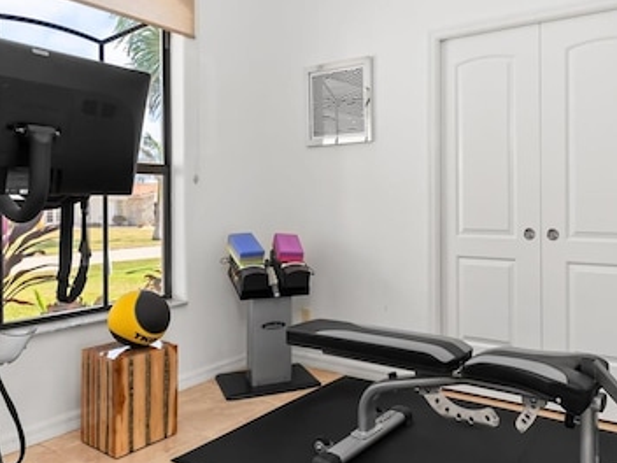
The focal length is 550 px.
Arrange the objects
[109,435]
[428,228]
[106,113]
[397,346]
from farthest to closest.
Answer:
1. [428,228]
2. [109,435]
3. [397,346]
4. [106,113]

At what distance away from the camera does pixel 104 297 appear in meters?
3.42

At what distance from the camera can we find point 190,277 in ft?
12.2

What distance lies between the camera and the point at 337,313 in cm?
394

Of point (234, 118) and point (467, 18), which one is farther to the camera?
point (234, 118)

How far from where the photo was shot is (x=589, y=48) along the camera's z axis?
2.77m

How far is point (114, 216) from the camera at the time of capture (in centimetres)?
345

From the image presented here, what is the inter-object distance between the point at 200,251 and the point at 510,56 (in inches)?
91.4

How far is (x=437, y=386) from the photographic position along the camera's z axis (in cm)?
237

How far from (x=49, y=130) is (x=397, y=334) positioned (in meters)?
1.64

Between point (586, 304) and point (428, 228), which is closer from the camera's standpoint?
point (586, 304)

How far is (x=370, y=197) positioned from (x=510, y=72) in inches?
48.2

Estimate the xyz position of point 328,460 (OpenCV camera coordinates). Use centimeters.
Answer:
(10, 99, 246)

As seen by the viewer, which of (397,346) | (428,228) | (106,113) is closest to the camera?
(106,113)

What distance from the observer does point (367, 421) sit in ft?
8.98

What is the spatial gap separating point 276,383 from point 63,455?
120 centimetres

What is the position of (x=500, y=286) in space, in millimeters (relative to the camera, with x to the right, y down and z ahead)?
(1172, 335, 3226)

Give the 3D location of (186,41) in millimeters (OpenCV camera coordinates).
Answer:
(-762, -1228, 3618)

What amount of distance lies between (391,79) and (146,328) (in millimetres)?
2110

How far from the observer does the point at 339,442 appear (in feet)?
8.85

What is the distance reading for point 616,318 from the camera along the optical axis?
2.78 metres

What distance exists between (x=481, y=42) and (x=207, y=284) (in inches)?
93.0

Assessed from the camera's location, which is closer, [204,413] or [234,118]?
[204,413]
